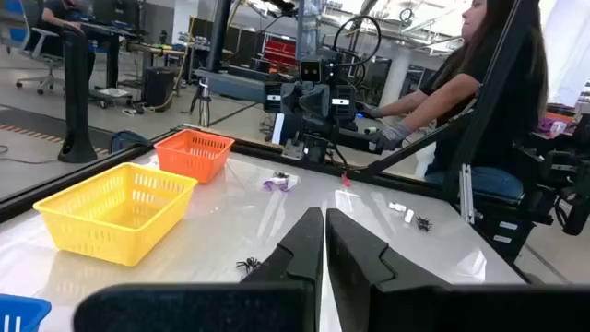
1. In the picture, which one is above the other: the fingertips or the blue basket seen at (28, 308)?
the fingertips
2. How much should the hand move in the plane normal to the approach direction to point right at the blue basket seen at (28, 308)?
left 7.4 inches; down 3.8 inches
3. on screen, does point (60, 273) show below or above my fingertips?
below
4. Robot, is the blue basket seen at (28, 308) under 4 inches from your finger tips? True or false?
false
